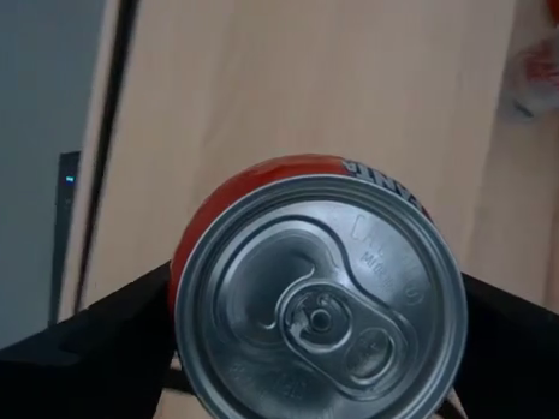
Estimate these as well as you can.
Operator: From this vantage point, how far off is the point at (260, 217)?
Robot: The point at (260, 217) sits about 7.8 centimetres away.
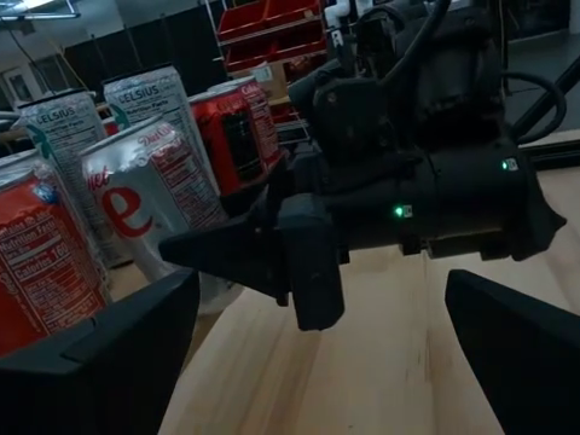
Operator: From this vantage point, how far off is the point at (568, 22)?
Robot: The point at (568, 22) sits about 453.1 centimetres away.
